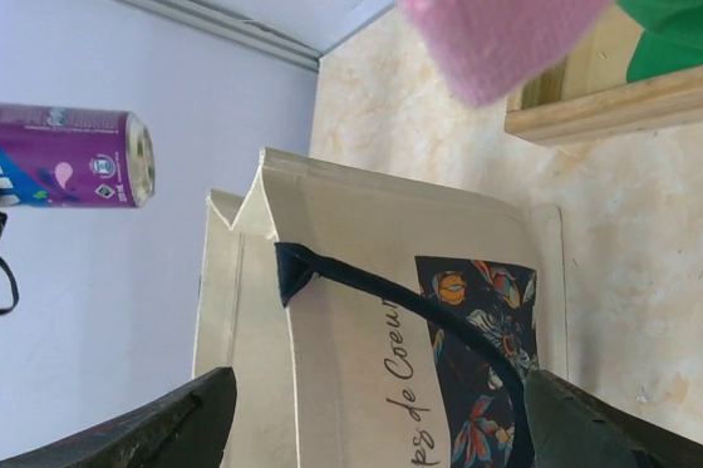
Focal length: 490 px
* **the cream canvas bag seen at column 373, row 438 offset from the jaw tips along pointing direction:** 3.5cm.
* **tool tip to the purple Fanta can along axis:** 18.5cm.
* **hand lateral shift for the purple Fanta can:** 20.4cm left.
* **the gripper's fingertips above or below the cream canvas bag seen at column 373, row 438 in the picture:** Above.
